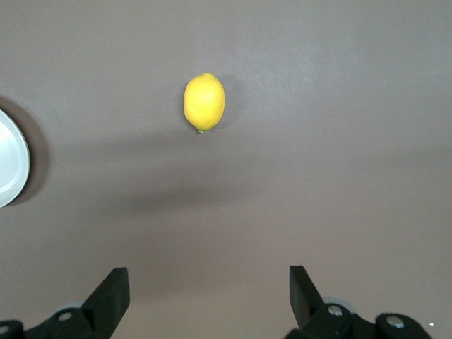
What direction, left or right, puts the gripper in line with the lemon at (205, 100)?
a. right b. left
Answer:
b
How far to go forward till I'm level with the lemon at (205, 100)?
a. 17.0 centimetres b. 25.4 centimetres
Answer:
b
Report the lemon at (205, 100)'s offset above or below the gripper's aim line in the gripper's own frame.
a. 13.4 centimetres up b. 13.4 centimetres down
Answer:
a
